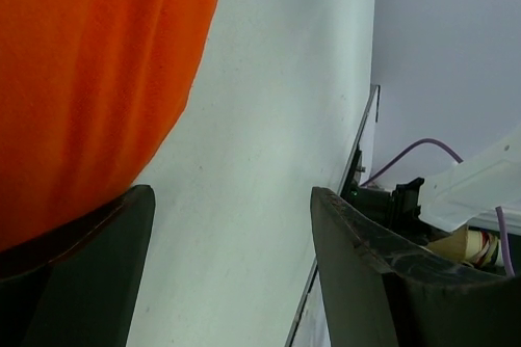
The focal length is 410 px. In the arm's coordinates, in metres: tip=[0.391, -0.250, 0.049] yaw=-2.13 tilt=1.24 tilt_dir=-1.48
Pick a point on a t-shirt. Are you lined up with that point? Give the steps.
T-shirt: pixel (68, 5)
Where the gripper would land, going straight down: (155, 182)
Gap right in the image: about -0.046 m
Gap up in the image: about 0.063 m
Image right, in the arm's axes = (cos(yaw), sin(yaw)) = (cos(-2.13), sin(-2.13)) = (-0.531, -0.848)
Image up, in the arm's axes = (-sin(yaw), cos(yaw)) = (0.848, -0.531)
Move = gap right * image right + gap up * image up = -0.046 * (-0.531, -0.848) + 0.063 * (0.848, -0.531) = (0.078, 0.006) m
New position = tip + move = (0.391, -0.250) + (0.078, 0.006) = (0.469, -0.244) m
Distance to move = sqrt(0.078^2 + 0.006^2) = 0.078 m
Lined up (within 0.02 m)? 0.078 >= 0.02, so no
